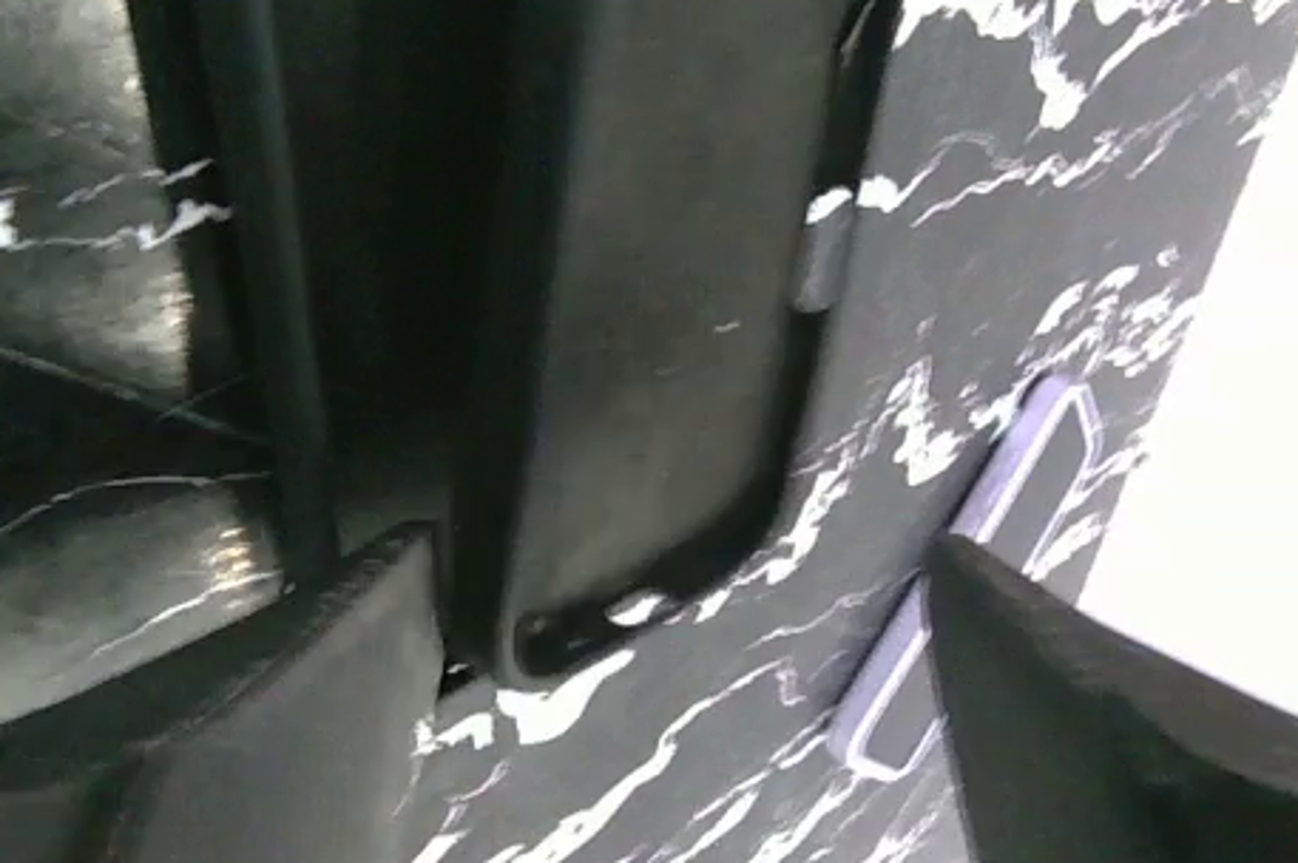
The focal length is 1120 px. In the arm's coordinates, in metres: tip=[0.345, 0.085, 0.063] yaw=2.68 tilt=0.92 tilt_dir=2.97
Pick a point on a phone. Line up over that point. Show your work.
Phone: pixel (890, 722)
Spot straight below the gripper: (524, 467)
Error right in the picture ≈ 0.147 m
Error up in the picture ≈ -0.203 m
Picture right, in the arm's axes = (cos(yaw), sin(yaw)) = (cos(2.68), sin(2.68)) = (-0.895, 0.445)
Picture up, in the arm's axes = (-sin(yaw), cos(yaw)) = (-0.445, -0.895)
Move = error right × picture right + error up × picture up = 0.147 × (-0.895, 0.445) + (-0.203) × (-0.445, -0.895) = (-0.041, 0.247) m
Target = tip + move = (0.345, 0.085) + (-0.041, 0.247) = (0.304, 0.332) m
Length of the move = √((-0.041)² + 0.247²) = 0.250 m
Lined up before the move (within 0.02 m)? 0.250 ≥ 0.02, so no
